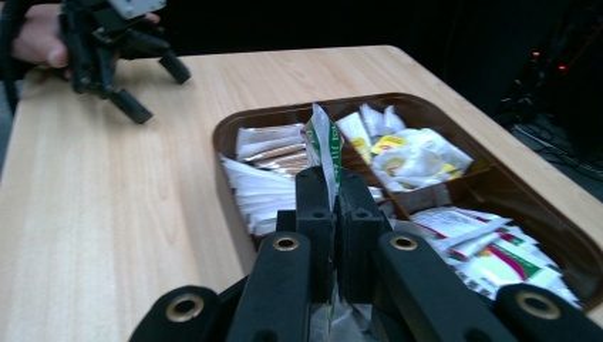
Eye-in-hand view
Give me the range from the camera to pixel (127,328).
Around 20.6 cm

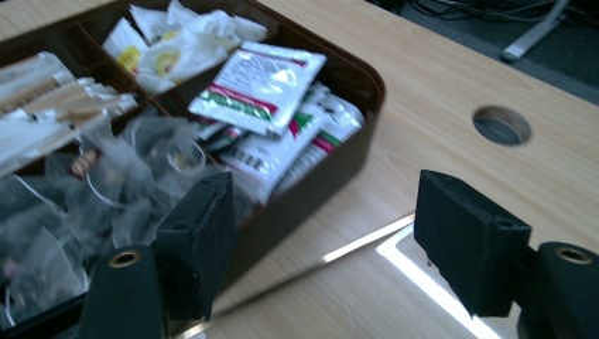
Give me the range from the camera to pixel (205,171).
Around 17.9 cm

